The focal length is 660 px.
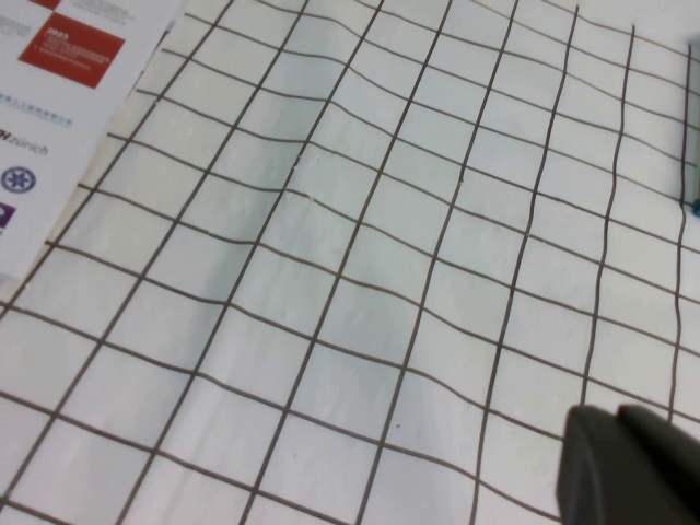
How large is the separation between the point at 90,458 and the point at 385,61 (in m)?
0.321

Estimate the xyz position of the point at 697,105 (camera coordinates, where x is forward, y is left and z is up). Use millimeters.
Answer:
(506, -264, 130)

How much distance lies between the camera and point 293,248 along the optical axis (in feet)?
1.211

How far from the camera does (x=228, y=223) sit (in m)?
0.372

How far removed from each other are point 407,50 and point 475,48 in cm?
5.4

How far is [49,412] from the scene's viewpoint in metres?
0.301

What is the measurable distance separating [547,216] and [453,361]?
0.419 feet

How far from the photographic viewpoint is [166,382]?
0.318 meters

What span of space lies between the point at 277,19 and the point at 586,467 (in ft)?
1.431

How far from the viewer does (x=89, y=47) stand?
41.2cm

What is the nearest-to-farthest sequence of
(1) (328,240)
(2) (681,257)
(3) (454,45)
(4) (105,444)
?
(4) (105,444) < (1) (328,240) < (2) (681,257) < (3) (454,45)

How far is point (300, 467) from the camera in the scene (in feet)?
1.015

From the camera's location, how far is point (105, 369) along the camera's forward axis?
1.037 feet

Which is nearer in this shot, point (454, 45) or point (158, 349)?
point (158, 349)

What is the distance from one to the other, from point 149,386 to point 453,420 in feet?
0.491

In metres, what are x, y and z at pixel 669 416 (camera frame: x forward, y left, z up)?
(0.359, -0.173, -0.075)

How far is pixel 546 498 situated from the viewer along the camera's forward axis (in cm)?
32.4

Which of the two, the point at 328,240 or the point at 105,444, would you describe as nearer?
the point at 105,444

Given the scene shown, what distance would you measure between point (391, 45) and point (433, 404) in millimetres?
271

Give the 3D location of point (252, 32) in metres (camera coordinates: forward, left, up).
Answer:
(0.460, 0.066, 0.169)

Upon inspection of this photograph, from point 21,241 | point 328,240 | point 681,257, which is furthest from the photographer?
point 681,257

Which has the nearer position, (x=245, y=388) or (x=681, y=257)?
(x=245, y=388)

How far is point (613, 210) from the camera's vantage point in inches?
17.04
